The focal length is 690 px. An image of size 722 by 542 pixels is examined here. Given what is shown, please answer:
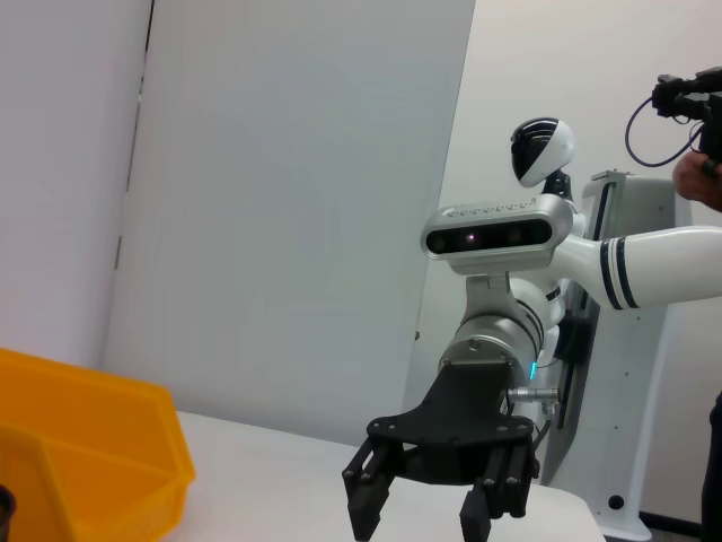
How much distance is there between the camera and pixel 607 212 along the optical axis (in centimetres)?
205.1

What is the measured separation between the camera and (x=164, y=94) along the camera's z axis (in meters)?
0.882

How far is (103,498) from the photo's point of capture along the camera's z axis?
529 mm

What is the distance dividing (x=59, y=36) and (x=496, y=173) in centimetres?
220.6

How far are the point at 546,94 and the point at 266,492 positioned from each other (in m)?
2.344

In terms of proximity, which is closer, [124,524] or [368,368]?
[124,524]

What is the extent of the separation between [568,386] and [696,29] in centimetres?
148.4

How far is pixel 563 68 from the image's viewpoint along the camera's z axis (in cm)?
264.6

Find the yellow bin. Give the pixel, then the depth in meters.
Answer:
(103, 453), 0.533 meters

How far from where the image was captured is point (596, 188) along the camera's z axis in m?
2.118

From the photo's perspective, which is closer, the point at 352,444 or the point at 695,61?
the point at 352,444

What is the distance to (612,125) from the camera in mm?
2644

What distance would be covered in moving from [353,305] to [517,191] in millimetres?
1973

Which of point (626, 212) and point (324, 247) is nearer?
point (324, 247)

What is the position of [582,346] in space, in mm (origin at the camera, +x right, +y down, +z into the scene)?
(668, 211, 2017)

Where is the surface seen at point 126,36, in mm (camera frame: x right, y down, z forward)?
(-270, -283, 826)

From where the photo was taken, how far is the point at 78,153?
0.761 metres

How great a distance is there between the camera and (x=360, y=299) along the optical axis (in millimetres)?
865
